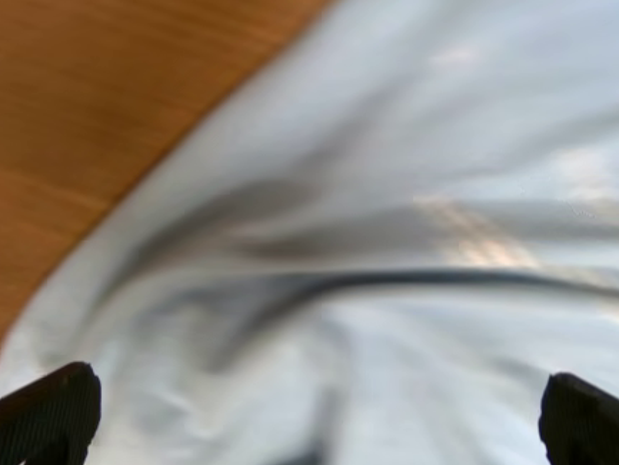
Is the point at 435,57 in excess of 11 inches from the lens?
No

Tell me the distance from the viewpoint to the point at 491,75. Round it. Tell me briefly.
Roughly 7 inches.

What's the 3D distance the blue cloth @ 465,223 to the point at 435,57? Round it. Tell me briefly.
Roughly 3 inches.

